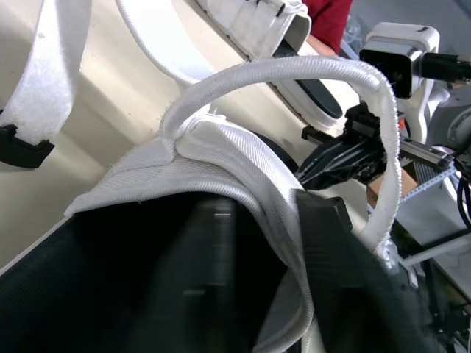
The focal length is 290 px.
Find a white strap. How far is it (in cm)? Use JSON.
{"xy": [40, 104], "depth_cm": 12.2}
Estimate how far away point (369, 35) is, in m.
0.215
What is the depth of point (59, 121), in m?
0.133
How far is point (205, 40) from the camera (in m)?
0.304
